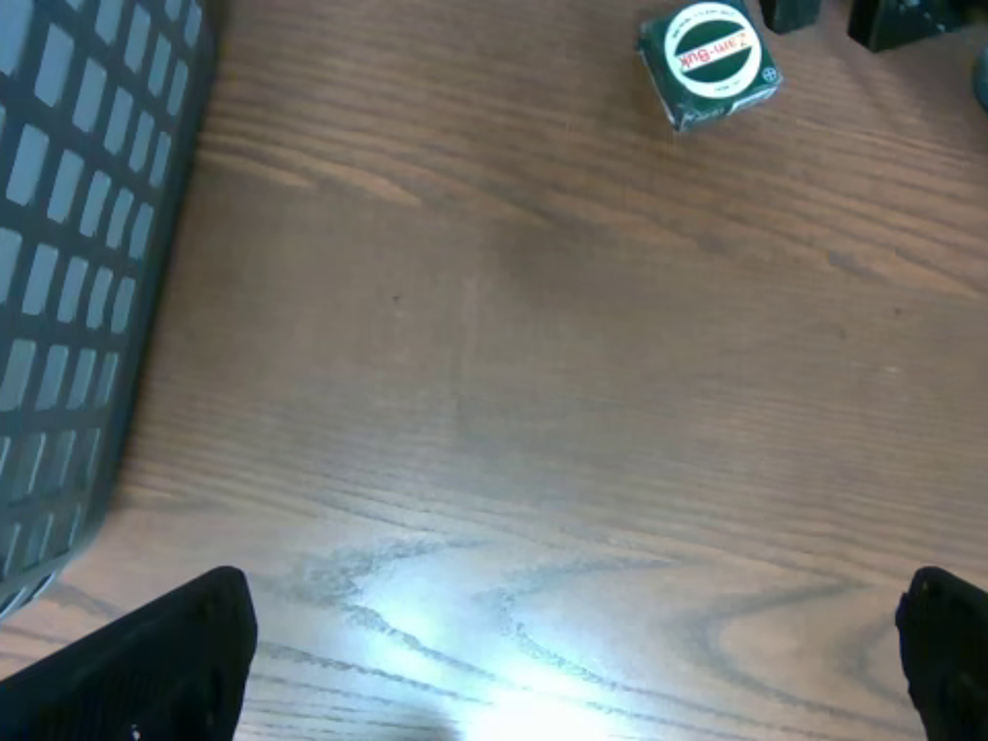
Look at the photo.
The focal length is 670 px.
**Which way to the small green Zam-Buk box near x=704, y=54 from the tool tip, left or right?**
right

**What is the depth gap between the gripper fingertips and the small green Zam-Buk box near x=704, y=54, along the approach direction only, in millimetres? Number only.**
347

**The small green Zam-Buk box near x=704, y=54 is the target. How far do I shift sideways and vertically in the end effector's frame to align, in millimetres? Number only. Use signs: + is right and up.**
(75, 67)

